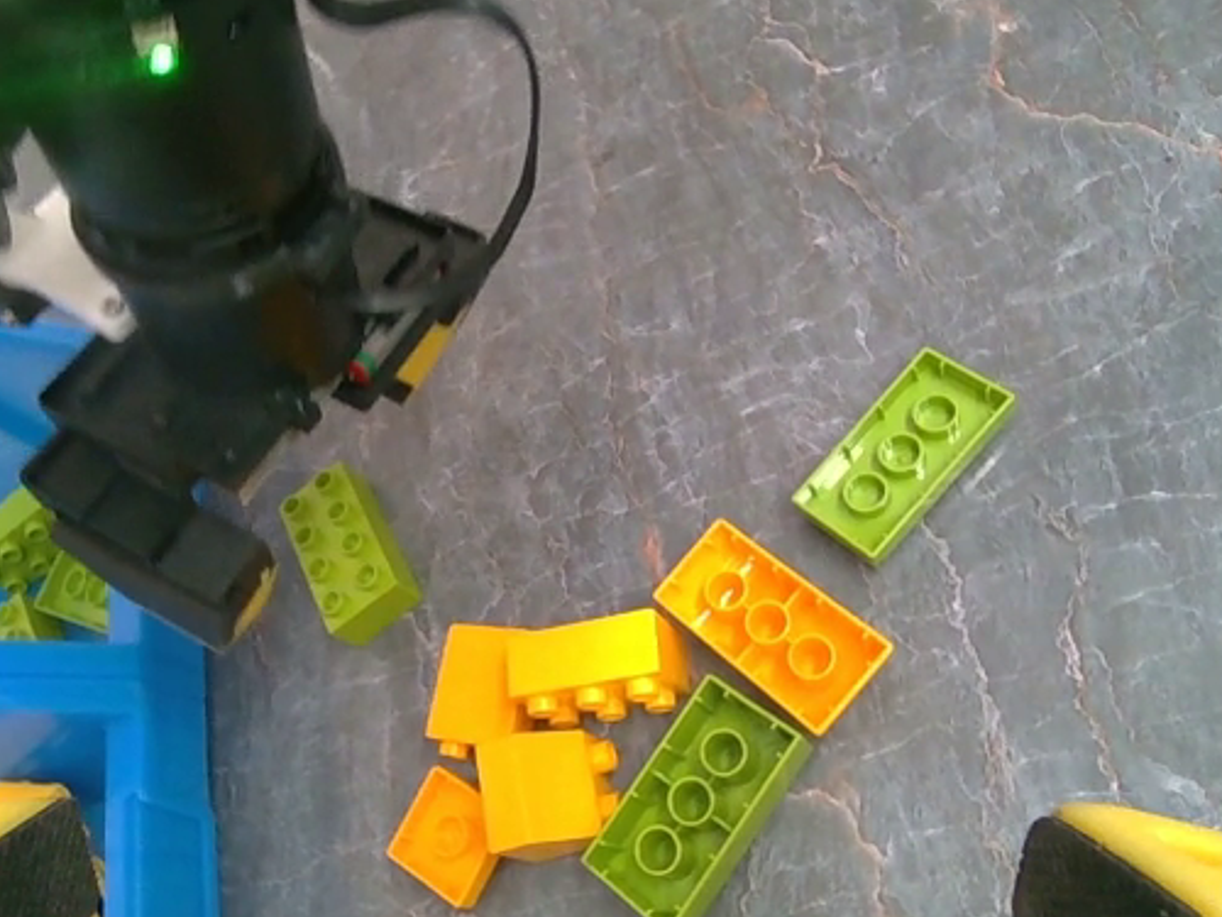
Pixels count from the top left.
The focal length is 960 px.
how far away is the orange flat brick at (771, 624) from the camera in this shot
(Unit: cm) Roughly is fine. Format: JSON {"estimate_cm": 28}
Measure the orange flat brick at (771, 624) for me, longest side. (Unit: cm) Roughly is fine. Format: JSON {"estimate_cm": 6}
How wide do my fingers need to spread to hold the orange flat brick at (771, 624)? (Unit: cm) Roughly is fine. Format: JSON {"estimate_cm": 3}
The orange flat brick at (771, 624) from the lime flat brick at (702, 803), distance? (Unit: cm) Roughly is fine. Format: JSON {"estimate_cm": 5}
